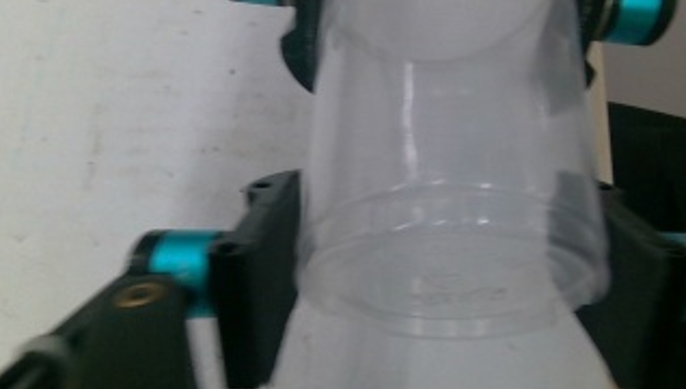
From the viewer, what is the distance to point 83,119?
0.26m

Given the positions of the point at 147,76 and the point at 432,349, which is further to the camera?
the point at 147,76

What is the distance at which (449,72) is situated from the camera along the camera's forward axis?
7.6 centimetres

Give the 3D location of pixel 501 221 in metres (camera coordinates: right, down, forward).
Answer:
(0.024, 0.004, 0.069)

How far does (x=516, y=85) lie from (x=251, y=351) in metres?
0.06

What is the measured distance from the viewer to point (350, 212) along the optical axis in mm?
76

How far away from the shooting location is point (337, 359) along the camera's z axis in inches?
8.52

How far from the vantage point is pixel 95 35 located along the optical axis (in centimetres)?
27.5

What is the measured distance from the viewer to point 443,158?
7.2 centimetres

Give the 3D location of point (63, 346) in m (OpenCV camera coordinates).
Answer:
(-0.039, 0.021, 0.069)

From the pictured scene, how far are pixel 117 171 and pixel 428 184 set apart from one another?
8.64 inches

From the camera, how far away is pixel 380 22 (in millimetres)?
81

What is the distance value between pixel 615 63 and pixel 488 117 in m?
1.07

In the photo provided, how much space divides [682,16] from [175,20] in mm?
1143

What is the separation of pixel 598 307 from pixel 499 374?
0.472 feet

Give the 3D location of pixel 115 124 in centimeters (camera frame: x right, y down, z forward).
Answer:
(-11.9, -3.7, 25.8)

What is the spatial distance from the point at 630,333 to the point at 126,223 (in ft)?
0.75

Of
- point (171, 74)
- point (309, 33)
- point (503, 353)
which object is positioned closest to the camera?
point (309, 33)

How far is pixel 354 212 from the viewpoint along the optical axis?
0.246ft

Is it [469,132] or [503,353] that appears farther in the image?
[503,353]

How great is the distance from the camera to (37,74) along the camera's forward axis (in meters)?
0.27

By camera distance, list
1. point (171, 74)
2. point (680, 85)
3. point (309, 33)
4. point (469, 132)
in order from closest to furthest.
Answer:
point (469, 132) < point (309, 33) < point (171, 74) < point (680, 85)

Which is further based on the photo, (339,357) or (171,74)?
(171,74)
